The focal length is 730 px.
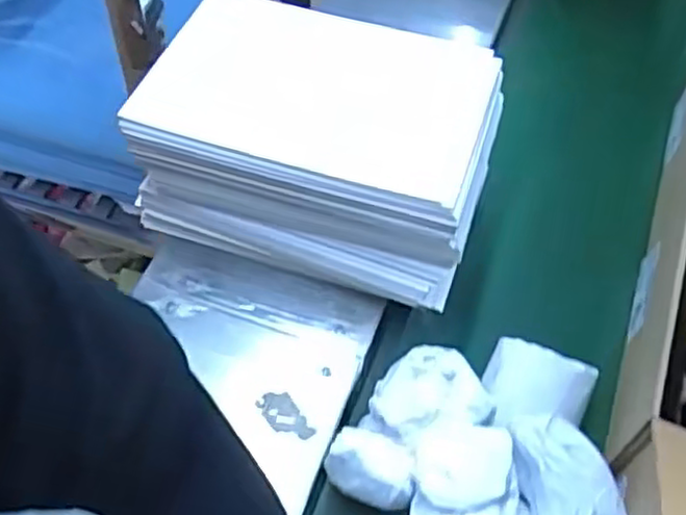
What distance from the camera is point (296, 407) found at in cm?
62.9

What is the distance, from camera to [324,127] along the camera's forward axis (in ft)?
2.413

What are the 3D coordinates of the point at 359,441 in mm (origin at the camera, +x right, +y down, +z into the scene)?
(13, 142, 563)

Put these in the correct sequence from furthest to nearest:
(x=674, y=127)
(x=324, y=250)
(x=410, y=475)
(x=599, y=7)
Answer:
(x=599, y=7), (x=674, y=127), (x=324, y=250), (x=410, y=475)

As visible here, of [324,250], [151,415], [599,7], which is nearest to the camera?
[151,415]

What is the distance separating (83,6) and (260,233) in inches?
19.16

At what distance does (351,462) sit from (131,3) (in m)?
0.453

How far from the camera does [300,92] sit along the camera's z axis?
0.730 meters

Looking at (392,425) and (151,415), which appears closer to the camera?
(151,415)

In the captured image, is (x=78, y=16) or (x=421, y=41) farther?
(x=78, y=16)

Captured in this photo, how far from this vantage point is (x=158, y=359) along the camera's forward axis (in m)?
0.336

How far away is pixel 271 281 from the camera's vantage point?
2.296ft

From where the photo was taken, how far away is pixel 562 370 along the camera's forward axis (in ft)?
2.079

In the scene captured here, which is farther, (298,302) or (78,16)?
(78,16)

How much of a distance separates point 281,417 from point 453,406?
0.146 metres

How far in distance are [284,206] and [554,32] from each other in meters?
0.581

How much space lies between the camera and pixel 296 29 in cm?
71.3

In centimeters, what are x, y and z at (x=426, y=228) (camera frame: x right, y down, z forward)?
(6.9, -2.4, 60.2)

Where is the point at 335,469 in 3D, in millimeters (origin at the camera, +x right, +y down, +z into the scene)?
(-6, 163, 561)

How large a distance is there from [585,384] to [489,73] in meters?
0.298

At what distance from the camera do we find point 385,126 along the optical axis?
725 millimetres

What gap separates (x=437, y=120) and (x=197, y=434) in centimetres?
45.1

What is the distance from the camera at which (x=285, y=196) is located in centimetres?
62.9
